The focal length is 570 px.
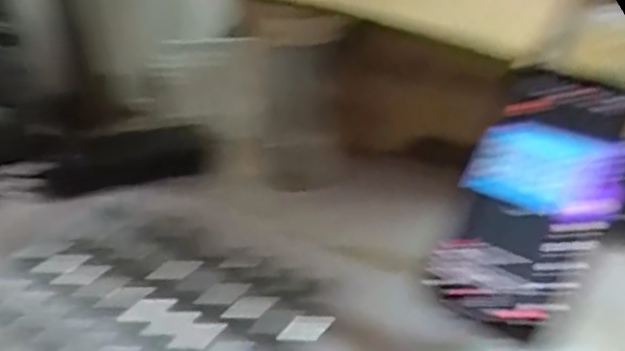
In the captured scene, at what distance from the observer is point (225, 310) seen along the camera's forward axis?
1.305 feet

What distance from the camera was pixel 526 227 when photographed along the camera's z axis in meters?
0.36

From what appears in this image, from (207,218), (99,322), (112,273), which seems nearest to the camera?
(99,322)

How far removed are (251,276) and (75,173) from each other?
0.25m

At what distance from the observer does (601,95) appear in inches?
14.25

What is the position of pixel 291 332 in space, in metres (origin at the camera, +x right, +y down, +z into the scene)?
(-0.014, 0.106, 0.383)

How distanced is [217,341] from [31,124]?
0.33 meters

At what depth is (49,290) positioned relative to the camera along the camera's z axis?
0.41 metres

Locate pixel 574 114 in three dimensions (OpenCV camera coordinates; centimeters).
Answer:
(16.7, -3.9, 37.1)

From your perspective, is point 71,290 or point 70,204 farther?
point 70,204

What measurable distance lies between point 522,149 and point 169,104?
48.2 centimetres

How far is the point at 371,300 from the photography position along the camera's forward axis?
0.41 meters

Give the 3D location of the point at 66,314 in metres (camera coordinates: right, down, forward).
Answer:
(-0.171, 0.097, 0.390)

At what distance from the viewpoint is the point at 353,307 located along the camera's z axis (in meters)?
0.40

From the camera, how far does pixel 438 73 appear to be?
0.48 meters

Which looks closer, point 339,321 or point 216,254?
point 339,321

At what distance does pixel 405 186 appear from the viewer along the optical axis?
1.715ft

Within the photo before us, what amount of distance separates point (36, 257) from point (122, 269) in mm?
72

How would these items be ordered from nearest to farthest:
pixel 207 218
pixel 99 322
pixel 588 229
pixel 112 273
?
pixel 588 229
pixel 99 322
pixel 112 273
pixel 207 218

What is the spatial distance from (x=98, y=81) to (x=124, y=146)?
10.3 cm

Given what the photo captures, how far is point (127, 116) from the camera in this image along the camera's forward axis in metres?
0.65

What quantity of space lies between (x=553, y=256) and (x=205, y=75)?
496mm

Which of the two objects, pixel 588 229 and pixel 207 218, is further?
pixel 207 218
